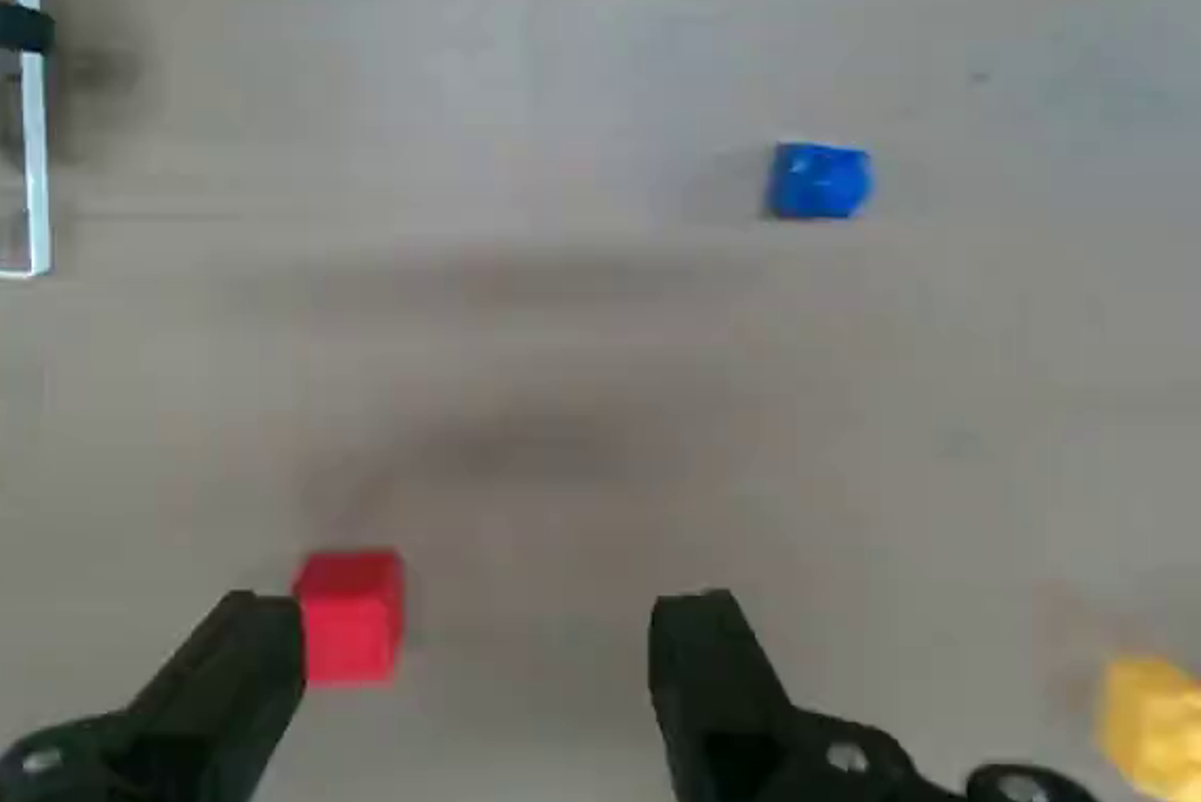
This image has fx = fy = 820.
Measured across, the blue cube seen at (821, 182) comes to 3.5 cm.
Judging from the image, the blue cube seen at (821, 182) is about 5.0 cm long.
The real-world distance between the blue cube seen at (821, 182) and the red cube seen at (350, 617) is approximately 30.0 cm.
